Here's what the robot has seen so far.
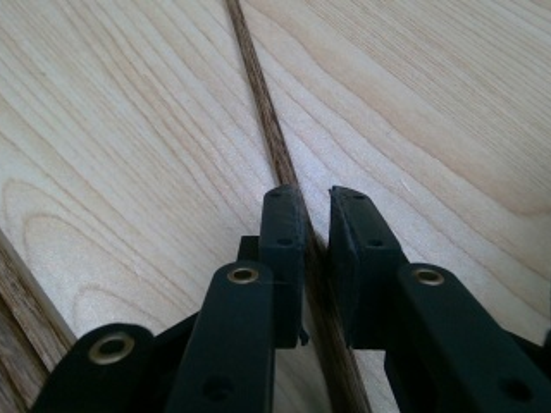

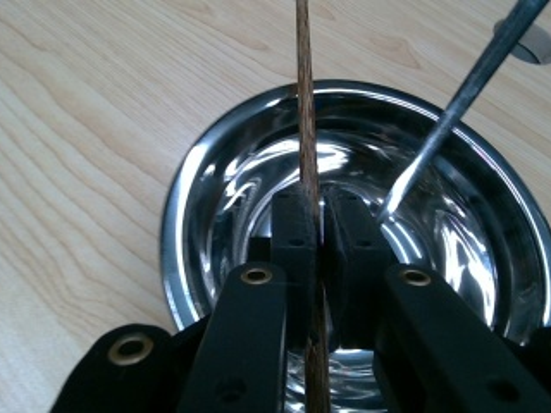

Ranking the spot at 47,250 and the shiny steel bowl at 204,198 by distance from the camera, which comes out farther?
My answer is the spot at 47,250.
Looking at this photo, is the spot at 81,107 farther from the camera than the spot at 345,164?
Yes.
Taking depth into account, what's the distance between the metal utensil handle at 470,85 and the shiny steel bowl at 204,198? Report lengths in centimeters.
My estimate is 11.4 cm.
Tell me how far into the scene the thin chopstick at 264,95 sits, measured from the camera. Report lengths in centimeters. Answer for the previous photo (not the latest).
I'd say 13.7 cm.
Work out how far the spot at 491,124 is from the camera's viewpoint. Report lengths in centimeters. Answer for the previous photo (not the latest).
13.6 cm or so.
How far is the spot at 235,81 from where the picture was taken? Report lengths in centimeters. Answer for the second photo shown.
It's about 21.9 cm away.
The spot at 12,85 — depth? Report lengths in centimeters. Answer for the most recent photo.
Roughly 20.0 cm from the viewpoint.
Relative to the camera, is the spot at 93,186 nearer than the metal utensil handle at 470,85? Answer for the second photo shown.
No.
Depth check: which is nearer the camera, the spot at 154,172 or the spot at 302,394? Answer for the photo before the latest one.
The nearer one is the spot at 302,394.
